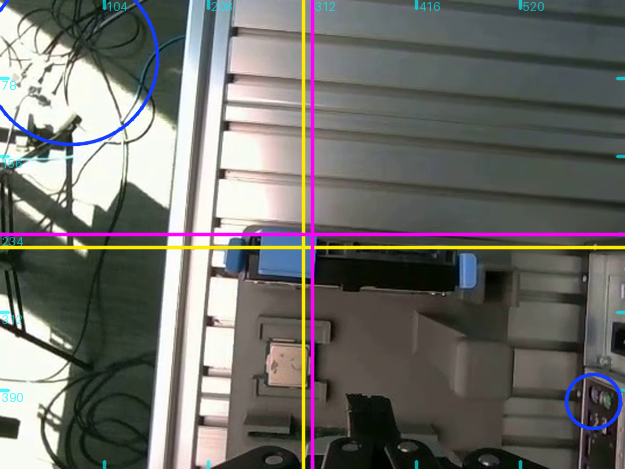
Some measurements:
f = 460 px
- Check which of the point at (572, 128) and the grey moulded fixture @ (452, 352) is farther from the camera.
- the point at (572, 128)
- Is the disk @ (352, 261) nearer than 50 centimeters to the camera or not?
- yes
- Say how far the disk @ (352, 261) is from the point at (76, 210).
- 119.8 centimeters
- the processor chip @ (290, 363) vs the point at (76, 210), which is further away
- the point at (76, 210)
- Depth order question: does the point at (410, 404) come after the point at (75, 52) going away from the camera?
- no
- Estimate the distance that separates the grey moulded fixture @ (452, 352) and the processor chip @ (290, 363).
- 14.7 centimeters
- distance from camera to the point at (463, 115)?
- 38.0 centimeters
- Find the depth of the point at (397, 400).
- 35.9 centimeters
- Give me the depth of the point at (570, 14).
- 38.5 centimeters
